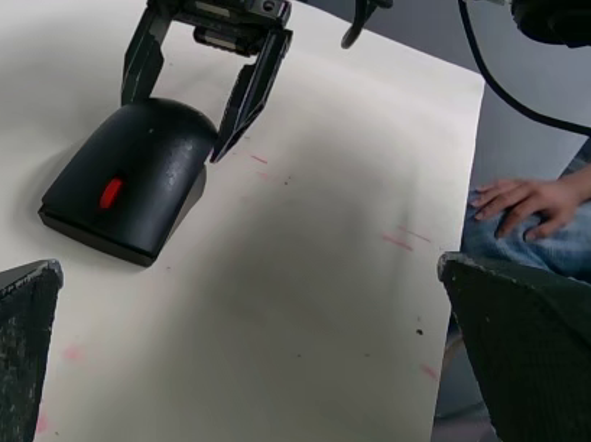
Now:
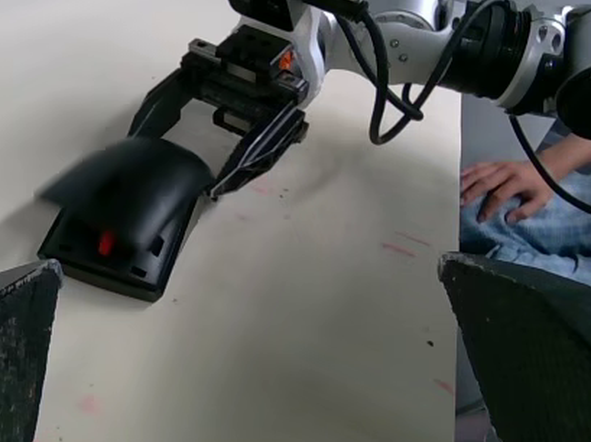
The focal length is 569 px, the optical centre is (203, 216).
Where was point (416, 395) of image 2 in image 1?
[400, 377]
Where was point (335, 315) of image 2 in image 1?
[327, 296]
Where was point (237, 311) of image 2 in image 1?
[229, 283]
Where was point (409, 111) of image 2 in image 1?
moved
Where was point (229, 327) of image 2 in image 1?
[218, 296]
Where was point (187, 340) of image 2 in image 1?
[175, 304]
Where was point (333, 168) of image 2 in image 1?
[341, 160]
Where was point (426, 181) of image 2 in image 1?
[435, 181]
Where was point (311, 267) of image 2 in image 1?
[307, 250]
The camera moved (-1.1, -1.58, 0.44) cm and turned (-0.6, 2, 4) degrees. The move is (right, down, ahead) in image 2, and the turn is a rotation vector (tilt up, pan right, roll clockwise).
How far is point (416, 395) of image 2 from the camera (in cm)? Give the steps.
In image 1: (400, 377)
Lens distortion: small
With the camera's turn undone = (400, 377) rotated by (0.6, -2, -4) degrees = (388, 356)
Disparity in y = 356 − 395 = -39 px
Pixels from centre = 356 − 216 = 140 px
Depth = (focal length × move down − pixels from centre × move ahead) / disparity = (569 × (-1.58) − 140 × 0.44) / (-39) = (-899.02 − 61.6) / (-39) = -960.62 / (-39) = 24.6 cm
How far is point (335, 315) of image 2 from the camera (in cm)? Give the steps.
In image 1: (327, 296)
Lens distortion: small
With the camera's turn undone = (327, 296) rotated by (0.6, -2, -4) degrees = (311, 281)
Disparity in y = 281 − 315 = -34 px
Pixels from centre = 281 − 216 = 65 px
Depth = (focal length × move down − pixels from centre × move ahead) / disparity = (569 × (-1.58) − 65 × 0.44) / (-34) = (-899.02 − 28.6) / (-34) = -927.62 / (-34) = 27.3 cm
